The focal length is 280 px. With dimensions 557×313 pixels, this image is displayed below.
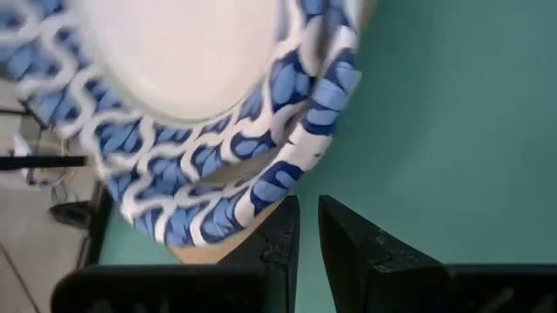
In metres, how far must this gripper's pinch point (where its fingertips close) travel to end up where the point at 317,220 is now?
0.086

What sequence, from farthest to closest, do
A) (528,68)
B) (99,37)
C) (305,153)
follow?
(99,37) > (528,68) > (305,153)

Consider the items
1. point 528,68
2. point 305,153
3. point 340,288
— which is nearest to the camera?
point 340,288

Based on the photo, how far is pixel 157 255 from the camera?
10.91 inches

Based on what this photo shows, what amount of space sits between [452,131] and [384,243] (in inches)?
4.48

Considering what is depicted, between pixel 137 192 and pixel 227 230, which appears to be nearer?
pixel 227 230

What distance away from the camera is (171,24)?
6.77 inches

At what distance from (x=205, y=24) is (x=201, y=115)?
53mm

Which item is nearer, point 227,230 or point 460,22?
point 227,230

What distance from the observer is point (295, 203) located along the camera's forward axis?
9.9 cm

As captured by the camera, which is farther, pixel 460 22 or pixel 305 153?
pixel 460 22

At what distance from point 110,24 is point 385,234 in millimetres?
201

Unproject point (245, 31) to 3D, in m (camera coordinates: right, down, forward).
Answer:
(-0.020, -0.071, 0.157)

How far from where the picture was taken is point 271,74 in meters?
0.123

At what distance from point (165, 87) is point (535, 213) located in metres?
0.213

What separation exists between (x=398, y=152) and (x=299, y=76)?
84mm

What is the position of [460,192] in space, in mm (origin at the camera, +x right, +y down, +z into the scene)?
(96, 18, 149)

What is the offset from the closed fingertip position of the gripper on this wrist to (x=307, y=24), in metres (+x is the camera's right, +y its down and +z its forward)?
(0.000, -0.072, 0.001)

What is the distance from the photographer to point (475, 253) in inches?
5.69

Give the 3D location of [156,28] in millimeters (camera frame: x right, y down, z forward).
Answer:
(-78, -81, 175)

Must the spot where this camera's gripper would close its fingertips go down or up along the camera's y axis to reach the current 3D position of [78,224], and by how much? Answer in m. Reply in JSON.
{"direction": "down", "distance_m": 0.056}

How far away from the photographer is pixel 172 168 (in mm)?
161

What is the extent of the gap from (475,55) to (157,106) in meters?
0.187

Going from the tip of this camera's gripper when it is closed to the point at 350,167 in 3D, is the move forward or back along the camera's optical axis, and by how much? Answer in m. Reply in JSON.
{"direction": "forward", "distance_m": 0.070}

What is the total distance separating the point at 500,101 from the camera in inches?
5.54

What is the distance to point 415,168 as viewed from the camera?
0.526ft

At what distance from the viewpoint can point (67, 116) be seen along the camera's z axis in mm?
168
